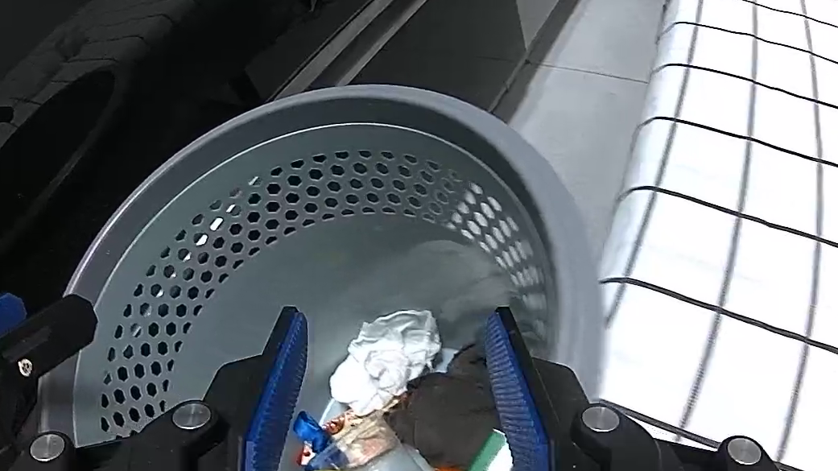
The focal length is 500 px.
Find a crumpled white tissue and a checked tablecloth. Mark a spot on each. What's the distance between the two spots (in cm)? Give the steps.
Crumpled white tissue: pixel (388, 352), depth ~ 38.9 cm
Checked tablecloth: pixel (795, 142), depth ~ 17.6 cm
Offset in the image plane ~ 24.4 cm
Depth offset = 38.9 - 17.6 = 21.3 cm
Total distance = sqrt(offset in the image plane**2 + depth offset**2) = sqrt(24.4**2 + 21.3**2) = 32.4 cm
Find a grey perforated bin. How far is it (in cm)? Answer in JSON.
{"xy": [353, 99], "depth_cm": 25.3}
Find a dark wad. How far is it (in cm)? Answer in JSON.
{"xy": [449, 409], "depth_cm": 34.7}
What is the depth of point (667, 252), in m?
0.17
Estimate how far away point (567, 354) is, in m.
0.14
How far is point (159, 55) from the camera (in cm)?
31.7
